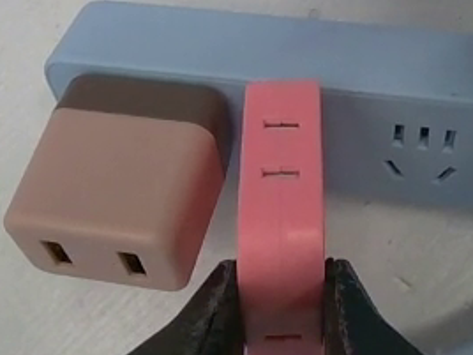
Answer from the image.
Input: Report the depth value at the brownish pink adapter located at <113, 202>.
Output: 0.151 meters
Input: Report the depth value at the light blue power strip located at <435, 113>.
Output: 0.168 meters
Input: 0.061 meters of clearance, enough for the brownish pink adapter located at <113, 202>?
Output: yep
